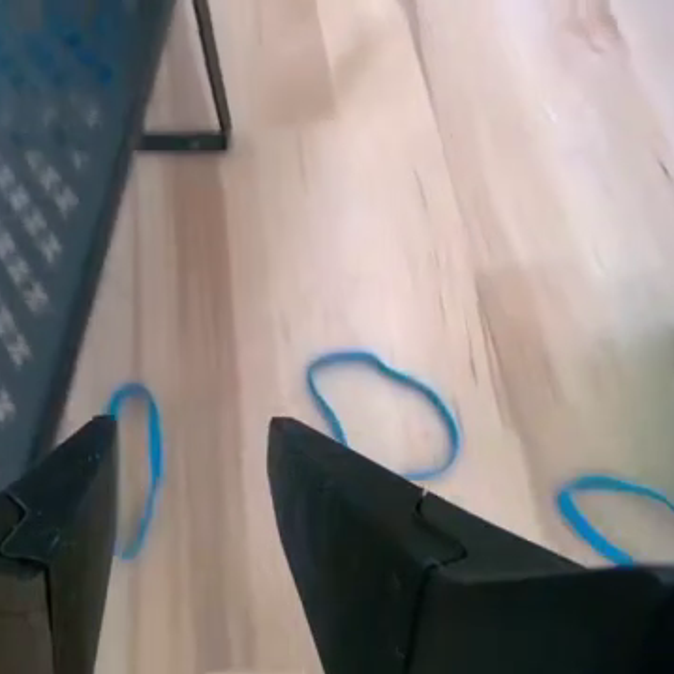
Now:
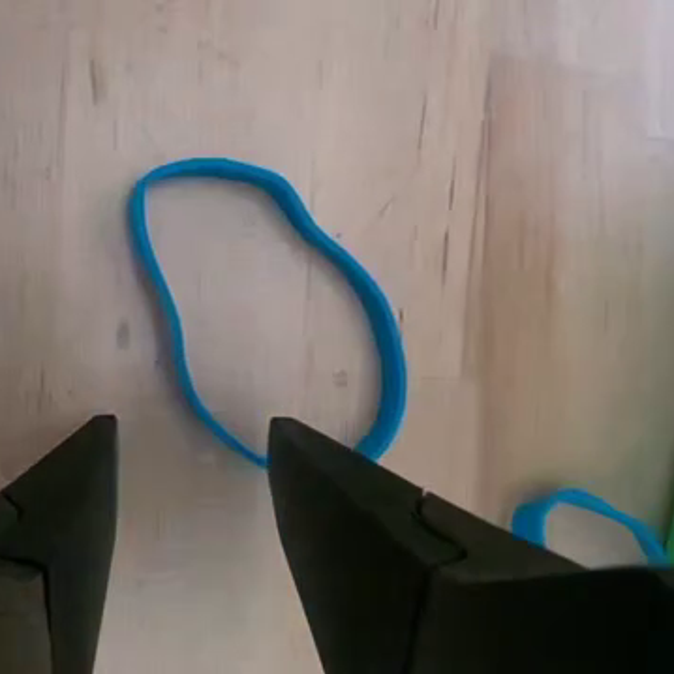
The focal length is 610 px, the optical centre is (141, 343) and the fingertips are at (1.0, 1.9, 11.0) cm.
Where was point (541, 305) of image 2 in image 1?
[546, 381]
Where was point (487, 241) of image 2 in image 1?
[498, 354]
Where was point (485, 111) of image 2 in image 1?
[478, 296]
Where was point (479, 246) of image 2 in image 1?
[494, 358]
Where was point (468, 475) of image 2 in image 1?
[522, 477]
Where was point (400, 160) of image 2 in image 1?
[435, 331]
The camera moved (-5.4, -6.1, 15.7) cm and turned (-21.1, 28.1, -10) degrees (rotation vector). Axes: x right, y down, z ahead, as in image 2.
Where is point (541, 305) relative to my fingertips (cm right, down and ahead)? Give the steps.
Match in image 1: (546, 381)
Lens distortion: small
With the camera's turn undone = (546, 381) rotated by (21.1, -28.1, 10) degrees = (212, 197)
Shift in x = 212 - 541 = -329 px
Pixels from centre = 212 - 141 = 71 px
Depth = (focal length × move right - pixels from centre × move ahead) / shift = (610 × (-5.4) - 71 × 15.7) / (-329) = (-3294 - 1114.7) / (-329) = -4408.7 / (-329) = 13.4 cm
Right of the camera = (x - centre x) × depth / focal length = (541 - 141) × 13.4 / 610 = 8.8 cm
Down from the camera = (y - centre y) × depth / focal length = (305 - 343) × 13.4 / 610 = -0.8 cm
Offset = (right, down, depth) - fingertips = (8.8, -0.8, 13.4) - (1.0, 1.9, 11.0) = (7.8, -2.7, 2.4) cm
Between the fingers? no
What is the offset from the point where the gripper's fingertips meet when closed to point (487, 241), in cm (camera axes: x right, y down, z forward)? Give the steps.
Match in image 1: (498, 354)
Lens distortion: small
With the camera's turn undone = (498, 354) rotated by (21.1, -28.1, 10) degrees = (183, 165)
Shift in x = 183 - 487 = -304 px
Pixels from centre = 183 - 141 = 42 px
Depth = (focal length × move right - pixels from centre × move ahead) / shift = (610 × (-5.4) - 42 × 15.7) / (-304) = (-3294 - 659.4) / (-304) = -3953.4 / (-304) = 13.0 cm
Right of the camera = (x - centre x) × depth / focal length = (487 - 141) × 13.0 / 610 = 7.4 cm
Down from the camera = (y - centre y) × depth / focal length = (241 - 343) × 13.0 / 610 = -2.2 cm
Offset = (right, down, depth) - fingertips = (7.4, -2.2, 13.0) - (1.0, 1.9, 11.0) = (6.4, -4.1, 2.0) cm
Between the fingers? no
